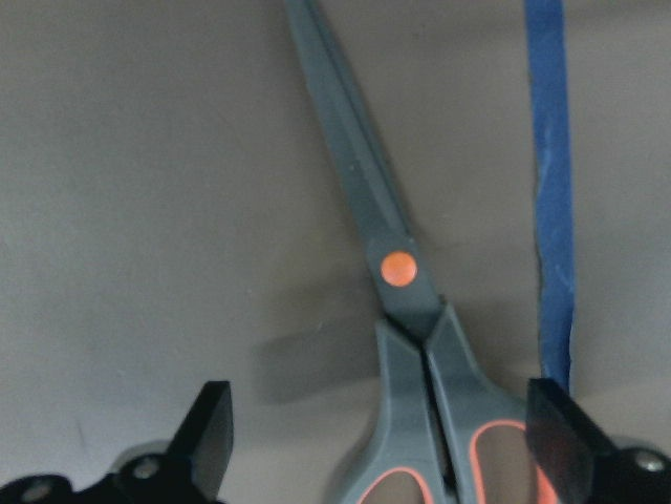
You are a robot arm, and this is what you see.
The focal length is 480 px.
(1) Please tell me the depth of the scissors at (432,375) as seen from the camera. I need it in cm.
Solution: 14
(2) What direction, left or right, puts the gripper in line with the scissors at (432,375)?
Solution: right
